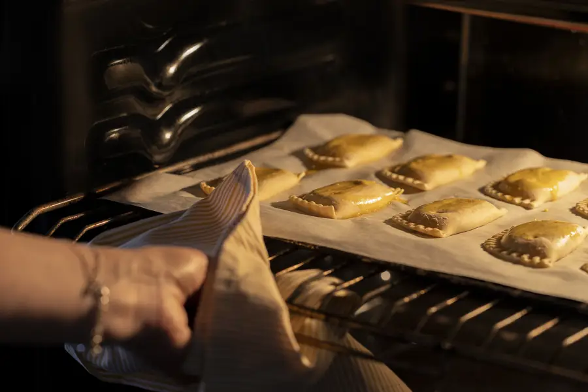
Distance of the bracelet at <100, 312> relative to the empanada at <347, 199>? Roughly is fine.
37 centimetres
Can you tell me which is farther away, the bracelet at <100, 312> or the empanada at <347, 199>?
the empanada
